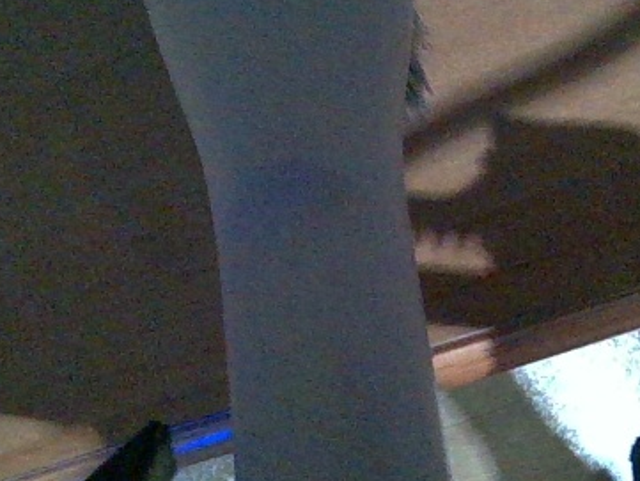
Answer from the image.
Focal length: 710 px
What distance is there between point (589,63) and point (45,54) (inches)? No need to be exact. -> Around 5 in.
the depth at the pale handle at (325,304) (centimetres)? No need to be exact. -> Around 8 cm.
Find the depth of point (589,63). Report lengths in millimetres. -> Around 137 mm.
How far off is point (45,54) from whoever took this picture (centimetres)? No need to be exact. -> Around 16 cm.
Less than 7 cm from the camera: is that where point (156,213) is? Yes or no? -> No.
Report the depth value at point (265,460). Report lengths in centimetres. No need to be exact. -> Around 8 cm.
